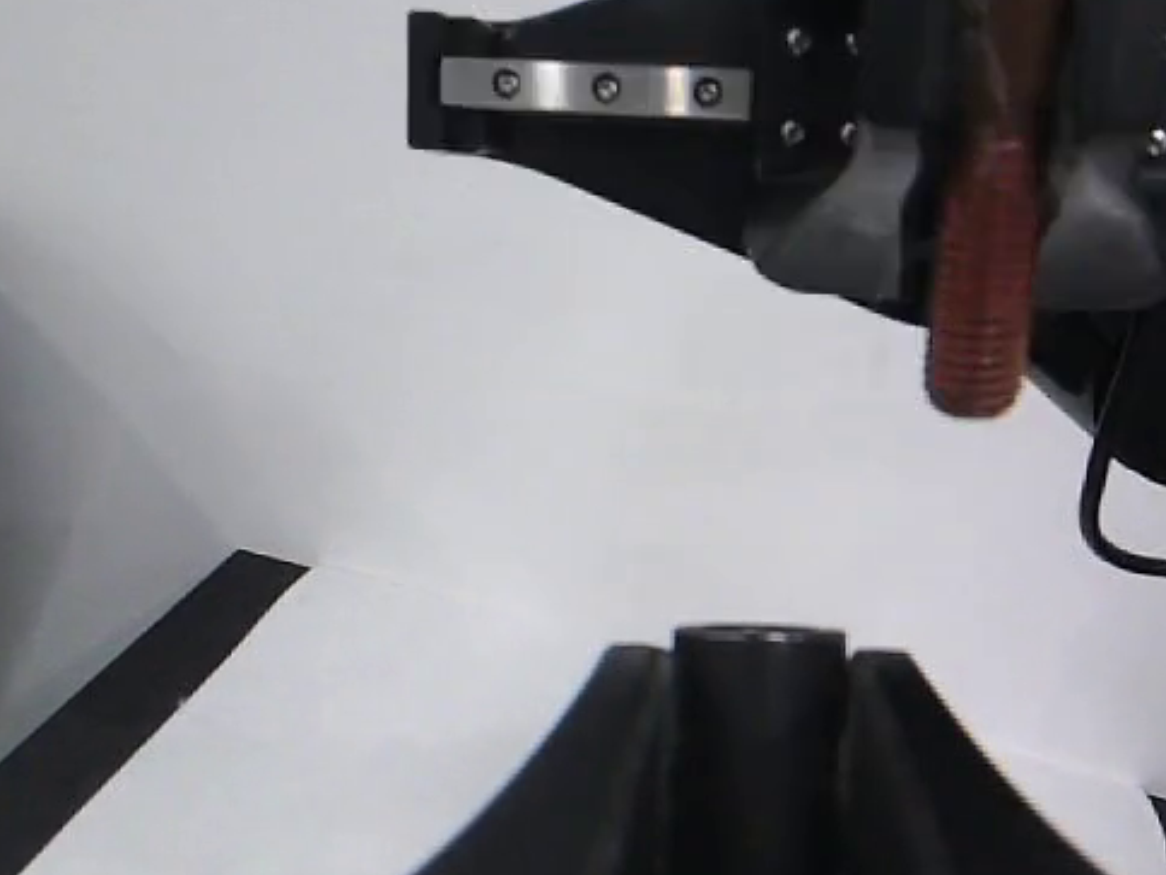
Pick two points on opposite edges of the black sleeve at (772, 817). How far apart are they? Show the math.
Actual size ≈ 1.5 cm
Edges: (671, 816), (840, 818)
Size in the image = sqrt((840 - 671)^2 + (818 - 816)^2) = 169 px
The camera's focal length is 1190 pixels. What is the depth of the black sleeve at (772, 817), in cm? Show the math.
Depth = focal length * actual size / size in the image = 1190 * 1.5 / 169 = 10.6 cm
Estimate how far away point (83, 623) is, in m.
0.83
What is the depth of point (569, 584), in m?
0.77
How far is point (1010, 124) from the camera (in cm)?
9.4
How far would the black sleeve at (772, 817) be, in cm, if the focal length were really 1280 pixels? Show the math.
Depth = focal length * actual size / size in the image = 1280 * 1.5 / 169 = 11.4 cm
